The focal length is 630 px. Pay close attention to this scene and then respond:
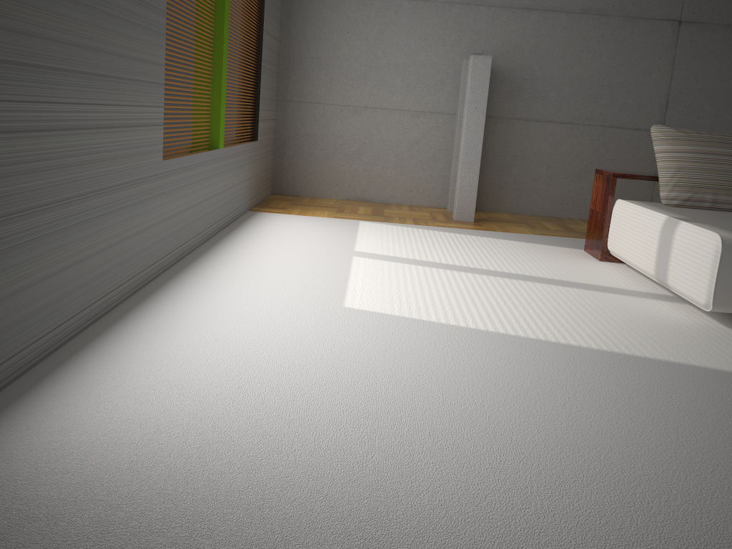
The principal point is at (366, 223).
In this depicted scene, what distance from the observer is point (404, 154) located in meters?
7.36

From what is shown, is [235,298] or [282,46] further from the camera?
[282,46]

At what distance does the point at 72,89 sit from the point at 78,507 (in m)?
1.56

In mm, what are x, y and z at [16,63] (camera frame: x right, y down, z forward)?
(-1137, -523, 2057)

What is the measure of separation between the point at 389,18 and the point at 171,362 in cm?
554

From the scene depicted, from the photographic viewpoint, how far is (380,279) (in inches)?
157

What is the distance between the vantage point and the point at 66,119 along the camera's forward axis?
7.93 feet

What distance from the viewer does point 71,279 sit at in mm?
2567

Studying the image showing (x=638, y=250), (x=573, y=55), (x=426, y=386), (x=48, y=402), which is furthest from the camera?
(x=573, y=55)

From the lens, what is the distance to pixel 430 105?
23.8 feet

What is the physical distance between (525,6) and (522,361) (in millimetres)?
5350

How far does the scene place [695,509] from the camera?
1.77 m

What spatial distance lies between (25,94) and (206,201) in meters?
2.43

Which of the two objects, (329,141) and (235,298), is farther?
(329,141)

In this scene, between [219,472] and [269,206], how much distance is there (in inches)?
192

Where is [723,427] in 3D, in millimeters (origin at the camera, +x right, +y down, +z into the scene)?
(1301, 739, 2298)

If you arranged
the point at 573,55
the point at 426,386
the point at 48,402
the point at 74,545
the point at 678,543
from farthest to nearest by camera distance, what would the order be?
the point at 573,55 → the point at 426,386 → the point at 48,402 → the point at 678,543 → the point at 74,545

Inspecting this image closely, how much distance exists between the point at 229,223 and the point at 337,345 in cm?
282

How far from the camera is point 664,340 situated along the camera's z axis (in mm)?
3224

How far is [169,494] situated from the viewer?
1.65 metres

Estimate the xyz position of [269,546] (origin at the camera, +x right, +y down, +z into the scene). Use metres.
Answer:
(-0.23, 0.76, 1.48)

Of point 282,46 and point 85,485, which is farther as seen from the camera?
point 282,46

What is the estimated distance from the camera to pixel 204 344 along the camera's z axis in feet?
8.77
